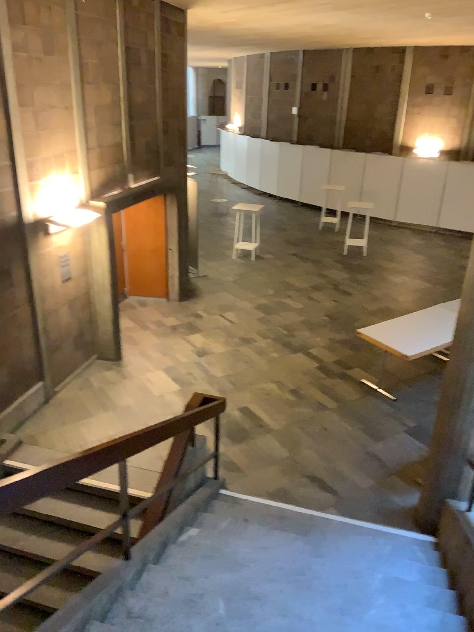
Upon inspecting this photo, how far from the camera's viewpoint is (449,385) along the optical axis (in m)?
4.23

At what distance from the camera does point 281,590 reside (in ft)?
10.1

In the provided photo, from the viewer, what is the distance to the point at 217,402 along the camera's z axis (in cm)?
418

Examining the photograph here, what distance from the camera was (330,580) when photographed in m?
3.35

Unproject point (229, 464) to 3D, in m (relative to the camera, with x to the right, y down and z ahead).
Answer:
(-0.06, 1.48, 4.99)

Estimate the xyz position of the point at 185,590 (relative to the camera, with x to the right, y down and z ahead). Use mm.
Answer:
(-283, 1562, 2902)

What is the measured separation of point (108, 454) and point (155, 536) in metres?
1.21

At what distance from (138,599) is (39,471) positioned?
1.12 meters

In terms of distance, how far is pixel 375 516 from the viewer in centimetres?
483

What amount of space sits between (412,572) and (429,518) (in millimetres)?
979

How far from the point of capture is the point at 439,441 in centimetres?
434

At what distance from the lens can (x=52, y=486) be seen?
2.13 meters

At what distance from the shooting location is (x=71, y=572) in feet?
9.22

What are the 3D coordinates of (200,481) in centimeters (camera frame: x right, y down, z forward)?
(-32, 153, 463)

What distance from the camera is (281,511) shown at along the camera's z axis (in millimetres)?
4484
